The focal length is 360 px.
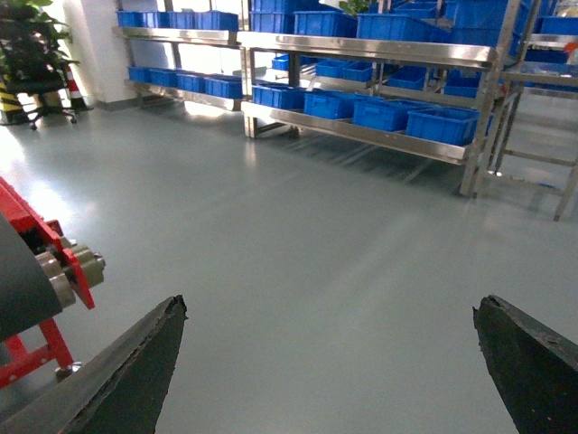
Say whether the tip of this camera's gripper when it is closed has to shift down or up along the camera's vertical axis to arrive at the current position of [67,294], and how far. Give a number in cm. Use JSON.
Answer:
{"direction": "down", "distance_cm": 7.4}

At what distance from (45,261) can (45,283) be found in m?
0.034

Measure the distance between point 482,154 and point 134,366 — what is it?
256.2 cm

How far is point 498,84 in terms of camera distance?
2027 mm

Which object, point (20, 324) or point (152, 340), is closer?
point (152, 340)

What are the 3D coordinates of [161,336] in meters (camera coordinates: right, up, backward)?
(-0.031, -0.026, -0.083)

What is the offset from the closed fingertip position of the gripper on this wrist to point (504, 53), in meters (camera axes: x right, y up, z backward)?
(1.124, 0.949, -1.852)

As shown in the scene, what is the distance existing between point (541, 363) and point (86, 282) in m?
0.554

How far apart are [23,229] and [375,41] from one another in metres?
2.203

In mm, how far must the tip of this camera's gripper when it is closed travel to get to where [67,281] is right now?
517

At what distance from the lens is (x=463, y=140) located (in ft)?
7.446

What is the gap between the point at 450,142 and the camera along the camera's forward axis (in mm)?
2219

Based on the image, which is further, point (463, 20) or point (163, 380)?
point (463, 20)

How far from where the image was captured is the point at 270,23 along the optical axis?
2.714 meters

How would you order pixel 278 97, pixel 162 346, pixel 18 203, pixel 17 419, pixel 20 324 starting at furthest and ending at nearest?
pixel 278 97
pixel 18 203
pixel 20 324
pixel 162 346
pixel 17 419

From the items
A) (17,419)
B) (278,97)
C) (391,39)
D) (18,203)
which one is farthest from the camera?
(278,97)

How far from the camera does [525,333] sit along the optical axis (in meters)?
0.081

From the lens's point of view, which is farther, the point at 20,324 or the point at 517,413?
the point at 20,324

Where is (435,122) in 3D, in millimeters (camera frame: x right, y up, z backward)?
(867, 630, -2231)

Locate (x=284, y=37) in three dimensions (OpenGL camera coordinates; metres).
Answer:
(-0.075, 1.369, -2.642)

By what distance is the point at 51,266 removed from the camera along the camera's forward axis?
49.6cm

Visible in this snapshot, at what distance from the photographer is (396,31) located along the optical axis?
219.2cm

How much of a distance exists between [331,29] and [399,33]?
0.471 m

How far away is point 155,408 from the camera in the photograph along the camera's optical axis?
0.085m

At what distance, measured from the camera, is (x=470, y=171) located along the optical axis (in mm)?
2316

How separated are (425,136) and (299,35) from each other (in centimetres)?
115.2

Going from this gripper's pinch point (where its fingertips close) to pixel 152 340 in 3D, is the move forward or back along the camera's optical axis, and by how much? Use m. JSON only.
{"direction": "back", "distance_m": 0.022}
